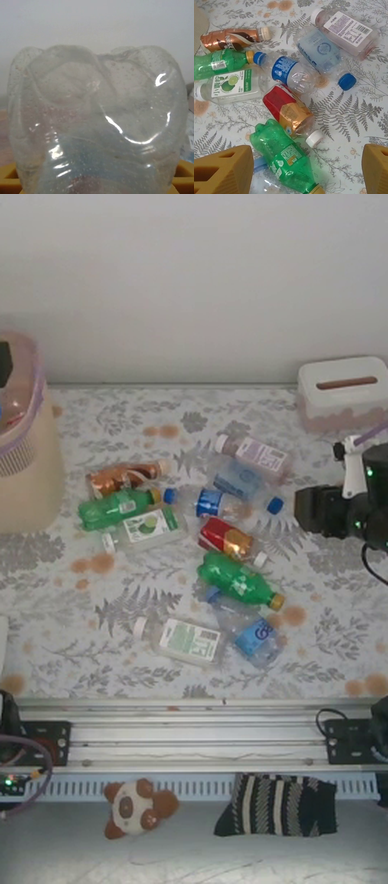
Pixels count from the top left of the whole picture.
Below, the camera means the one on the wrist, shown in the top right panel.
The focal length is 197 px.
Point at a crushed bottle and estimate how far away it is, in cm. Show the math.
Position in the image: (321, 54)
Edge pixels: (315, 69), (337, 47)
Size in pixels = √((337 − 315)² + (69 − 47)²) = 31 px
Physical size ≈ 6.0 cm
Depth = focal length × physical size ÷ size in pixels = 197 × 6.0 ÷ 31 = 38.1 cm
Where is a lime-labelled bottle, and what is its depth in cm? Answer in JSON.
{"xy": [232, 85], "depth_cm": 41.8}
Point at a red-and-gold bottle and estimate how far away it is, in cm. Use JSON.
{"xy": [288, 111], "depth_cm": 34.7}
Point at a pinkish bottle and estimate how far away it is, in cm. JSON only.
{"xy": [345, 29], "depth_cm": 41.2}
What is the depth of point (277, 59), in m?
0.402
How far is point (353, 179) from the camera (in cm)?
33.3
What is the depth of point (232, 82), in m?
0.420
